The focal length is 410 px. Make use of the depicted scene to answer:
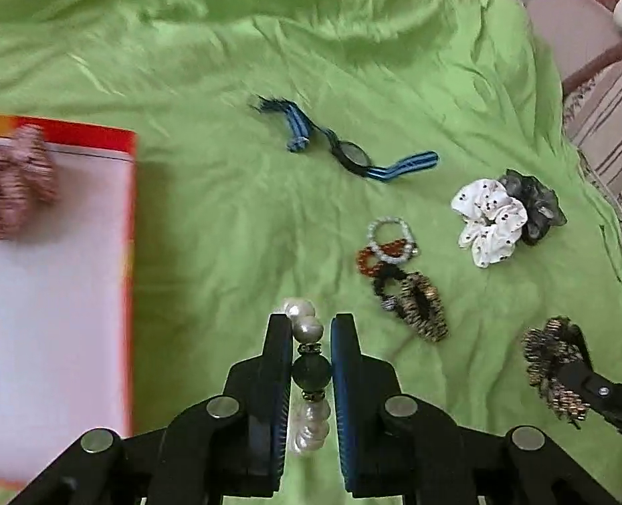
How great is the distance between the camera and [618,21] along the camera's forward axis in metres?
0.525

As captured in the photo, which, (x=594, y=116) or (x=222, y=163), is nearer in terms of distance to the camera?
(x=222, y=163)

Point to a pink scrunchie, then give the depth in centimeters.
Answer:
(9, 188), 21.1 centimeters

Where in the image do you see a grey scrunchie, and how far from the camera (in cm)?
(537, 202), 44.4 cm

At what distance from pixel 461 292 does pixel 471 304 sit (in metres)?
0.015

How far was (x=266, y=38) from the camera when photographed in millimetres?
477

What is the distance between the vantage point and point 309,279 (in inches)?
12.50

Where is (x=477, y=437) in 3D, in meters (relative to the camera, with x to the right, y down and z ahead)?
(0.033, 0.037, 0.071)

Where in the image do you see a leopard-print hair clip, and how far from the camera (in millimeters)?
(423, 308), 333 millimeters

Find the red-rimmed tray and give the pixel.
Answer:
(129, 242)

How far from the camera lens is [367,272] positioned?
34.6 centimetres

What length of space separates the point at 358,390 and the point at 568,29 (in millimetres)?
937

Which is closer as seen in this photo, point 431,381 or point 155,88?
point 431,381

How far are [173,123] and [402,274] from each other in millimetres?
251

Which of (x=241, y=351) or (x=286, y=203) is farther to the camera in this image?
(x=286, y=203)

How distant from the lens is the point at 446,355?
31.9 cm

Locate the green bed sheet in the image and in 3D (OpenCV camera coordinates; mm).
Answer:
(182,41), at (-154, -248, 426)

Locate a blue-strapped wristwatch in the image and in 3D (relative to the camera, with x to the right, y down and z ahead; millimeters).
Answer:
[350, 151], at (42, -107, 429)

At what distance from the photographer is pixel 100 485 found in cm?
5.6

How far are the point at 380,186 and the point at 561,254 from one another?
269 mm

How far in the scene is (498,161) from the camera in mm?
527

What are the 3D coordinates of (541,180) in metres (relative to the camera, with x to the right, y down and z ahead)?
(0.343, -0.101, 0.536)

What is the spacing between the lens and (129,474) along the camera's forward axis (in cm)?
6.5
